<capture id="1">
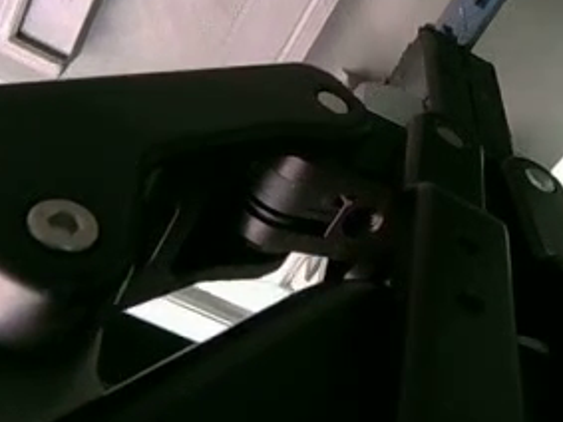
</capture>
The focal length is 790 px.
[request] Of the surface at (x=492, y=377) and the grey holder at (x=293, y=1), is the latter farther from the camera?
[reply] Yes.
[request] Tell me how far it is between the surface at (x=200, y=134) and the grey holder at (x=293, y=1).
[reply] 8.7 cm.
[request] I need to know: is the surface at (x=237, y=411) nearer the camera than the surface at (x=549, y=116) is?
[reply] Yes.
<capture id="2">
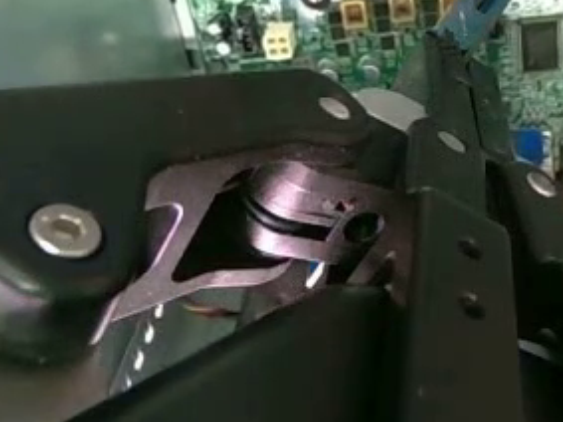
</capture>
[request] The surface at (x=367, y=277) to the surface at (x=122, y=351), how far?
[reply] 16.4 cm.
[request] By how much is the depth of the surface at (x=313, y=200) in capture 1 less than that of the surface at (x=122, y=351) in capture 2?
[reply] 14.5 cm.
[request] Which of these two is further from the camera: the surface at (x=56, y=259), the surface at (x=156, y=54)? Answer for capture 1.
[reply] The surface at (x=156, y=54).
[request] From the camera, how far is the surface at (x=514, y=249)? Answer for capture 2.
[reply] 10.9 cm.
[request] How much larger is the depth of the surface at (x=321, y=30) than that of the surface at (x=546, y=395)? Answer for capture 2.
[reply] 21.6 cm.
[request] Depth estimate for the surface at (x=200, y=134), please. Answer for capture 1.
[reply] 9.5 cm.
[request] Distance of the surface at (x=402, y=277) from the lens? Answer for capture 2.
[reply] 8.7 cm.
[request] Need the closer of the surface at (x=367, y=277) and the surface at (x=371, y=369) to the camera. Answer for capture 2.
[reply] The surface at (x=371, y=369).
